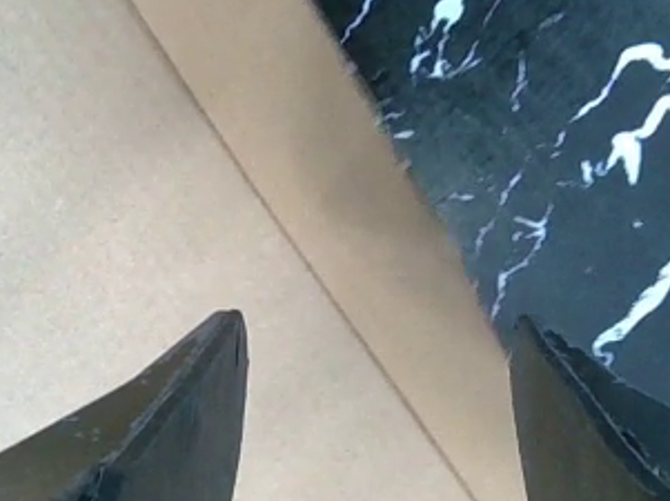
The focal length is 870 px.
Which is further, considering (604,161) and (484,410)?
(484,410)

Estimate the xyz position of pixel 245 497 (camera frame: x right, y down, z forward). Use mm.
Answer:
(-22, 62, 222)

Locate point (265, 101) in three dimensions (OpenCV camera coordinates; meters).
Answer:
(-0.014, -0.031, 0.180)

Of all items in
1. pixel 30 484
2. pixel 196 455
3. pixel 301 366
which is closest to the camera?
pixel 30 484

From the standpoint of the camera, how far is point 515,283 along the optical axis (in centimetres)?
21.2

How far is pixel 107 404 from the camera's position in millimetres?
102

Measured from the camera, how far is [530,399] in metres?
0.13

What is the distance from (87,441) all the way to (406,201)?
115mm

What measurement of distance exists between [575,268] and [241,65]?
0.10 metres

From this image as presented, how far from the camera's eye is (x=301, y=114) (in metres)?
0.18

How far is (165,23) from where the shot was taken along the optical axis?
17.2 cm

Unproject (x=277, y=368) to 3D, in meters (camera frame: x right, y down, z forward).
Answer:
(-0.013, 0.028, 0.209)

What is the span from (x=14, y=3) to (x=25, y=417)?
0.304 feet

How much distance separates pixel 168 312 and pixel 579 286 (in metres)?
0.10

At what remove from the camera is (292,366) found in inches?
8.26

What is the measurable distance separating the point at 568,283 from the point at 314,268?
6.4 cm

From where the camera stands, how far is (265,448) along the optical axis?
21.8 cm

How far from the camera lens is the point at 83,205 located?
18.6cm

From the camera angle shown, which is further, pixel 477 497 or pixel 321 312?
pixel 477 497

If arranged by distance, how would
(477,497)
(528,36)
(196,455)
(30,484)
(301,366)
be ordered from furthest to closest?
(477,497) > (301,366) > (528,36) > (196,455) > (30,484)

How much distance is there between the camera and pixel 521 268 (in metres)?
0.21

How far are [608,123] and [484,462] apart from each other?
9.4 cm

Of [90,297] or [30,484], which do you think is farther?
[90,297]
